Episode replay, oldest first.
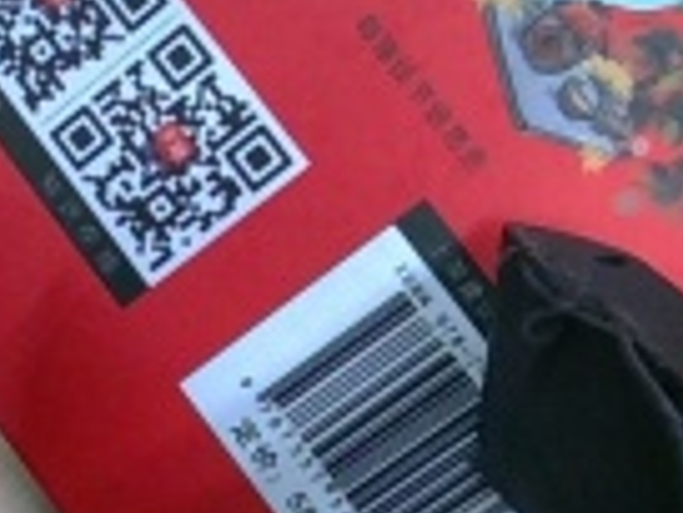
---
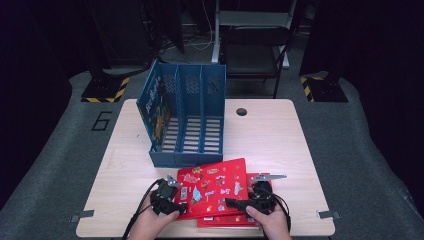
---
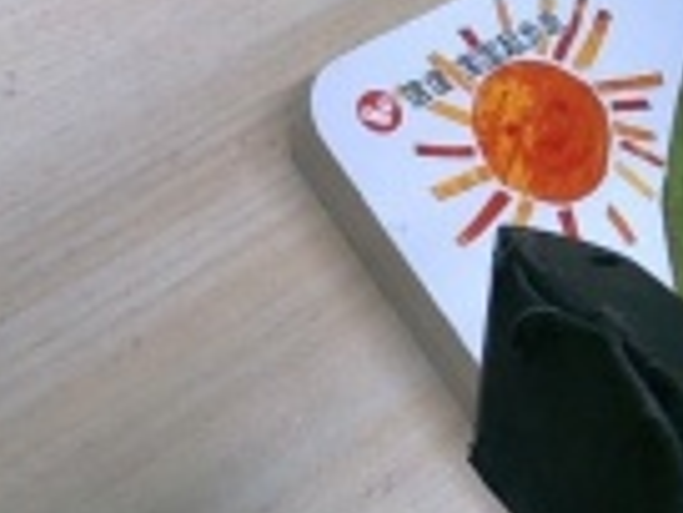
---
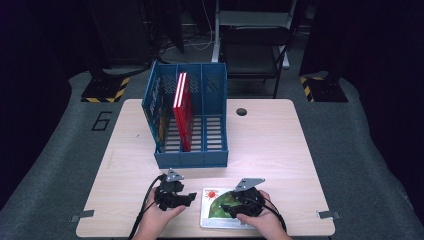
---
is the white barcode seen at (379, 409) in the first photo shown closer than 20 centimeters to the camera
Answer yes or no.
yes
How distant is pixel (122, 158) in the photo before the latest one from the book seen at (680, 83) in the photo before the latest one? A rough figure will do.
Looks like 9 centimeters.
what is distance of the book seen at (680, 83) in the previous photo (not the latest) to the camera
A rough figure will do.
18 centimeters, roughly.
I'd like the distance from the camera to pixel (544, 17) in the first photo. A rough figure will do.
12 centimeters, roughly.
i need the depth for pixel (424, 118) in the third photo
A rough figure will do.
16 centimeters or so.
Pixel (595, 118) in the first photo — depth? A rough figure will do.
It's roughly 12 centimeters from the lens.
